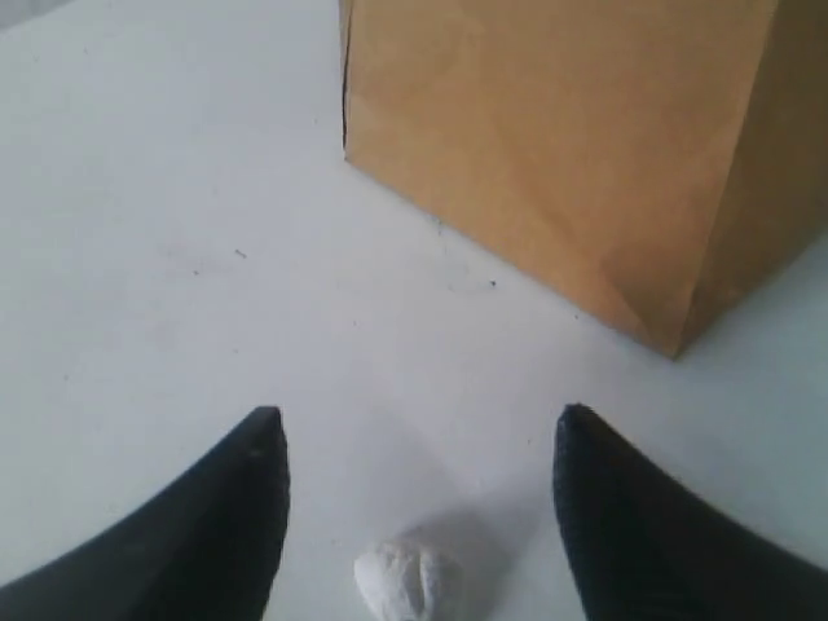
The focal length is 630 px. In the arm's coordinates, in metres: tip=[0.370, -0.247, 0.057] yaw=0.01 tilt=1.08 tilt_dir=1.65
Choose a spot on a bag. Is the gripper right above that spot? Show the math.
Bag: pixel (630, 148)
Spot straight below the gripper: (441, 537)
Gap right in the image ≈ 0.050 m
Gap up in the image ≈ 0.061 m
Image right, in the arm's axes = (cos(yaw), sin(yaw)) = (cos(0.01), sin(0.01)) = (1.000, 0.010)
Image up, in the arm's axes = (-sin(yaw), cos(yaw)) = (-0.010, 1.000)
Move = gap right × image right + gap up × image up = 0.050 × (1.000, 0.010) + 0.061 × (-0.010, 1.000) = (0.049, 0.061) m
Target = tip + move = (0.370, -0.247) + (0.049, 0.061) = (0.419, -0.186) m
Distance to move = √(0.049² + 0.061²) = 0.078 m
Lined up (within 0.02 m)? 0.078 ≥ 0.02, so no
